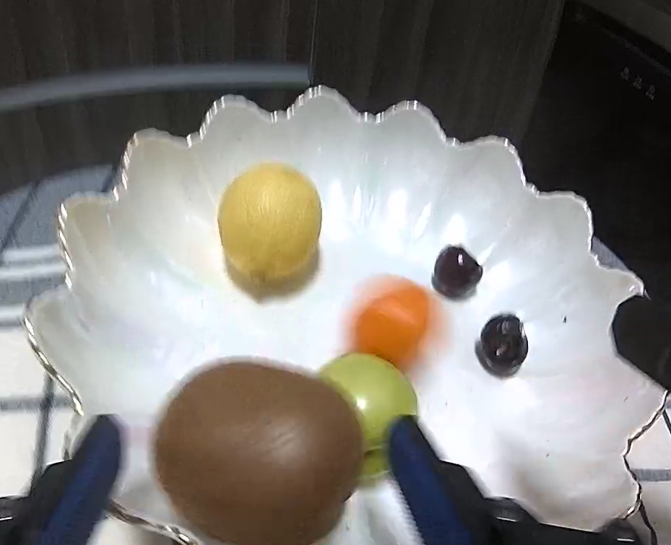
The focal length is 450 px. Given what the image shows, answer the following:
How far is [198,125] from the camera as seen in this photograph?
668 millimetres

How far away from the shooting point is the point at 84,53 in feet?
1.743

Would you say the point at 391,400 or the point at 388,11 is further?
the point at 388,11

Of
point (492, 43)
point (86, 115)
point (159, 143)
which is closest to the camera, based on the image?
point (159, 143)

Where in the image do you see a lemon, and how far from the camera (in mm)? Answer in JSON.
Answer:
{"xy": [269, 221], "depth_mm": 208}

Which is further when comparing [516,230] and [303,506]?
[516,230]

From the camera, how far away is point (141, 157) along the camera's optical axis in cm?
21.2

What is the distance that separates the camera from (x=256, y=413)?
0.352 feet

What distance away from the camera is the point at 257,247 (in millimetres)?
208

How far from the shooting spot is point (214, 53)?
0.593m

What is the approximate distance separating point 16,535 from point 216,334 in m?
0.161

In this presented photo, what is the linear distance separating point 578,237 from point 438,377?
119 millimetres

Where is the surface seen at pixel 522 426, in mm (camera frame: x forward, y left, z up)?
(197, -95, -73)

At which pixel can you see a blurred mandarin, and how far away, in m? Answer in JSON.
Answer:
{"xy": [392, 321], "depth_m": 0.176}

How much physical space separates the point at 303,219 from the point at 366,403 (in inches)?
3.85

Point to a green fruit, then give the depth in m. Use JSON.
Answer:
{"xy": [376, 393], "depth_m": 0.153}

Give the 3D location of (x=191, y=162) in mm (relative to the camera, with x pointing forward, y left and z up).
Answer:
(236, 80, 63)

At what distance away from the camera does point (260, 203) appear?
0.209 m

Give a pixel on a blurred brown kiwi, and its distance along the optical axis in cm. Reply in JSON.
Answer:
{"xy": [257, 455], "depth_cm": 10.1}

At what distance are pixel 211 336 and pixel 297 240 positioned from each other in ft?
0.207

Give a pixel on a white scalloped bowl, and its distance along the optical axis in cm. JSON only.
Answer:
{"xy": [513, 191], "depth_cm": 26.2}

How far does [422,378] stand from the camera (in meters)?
0.214
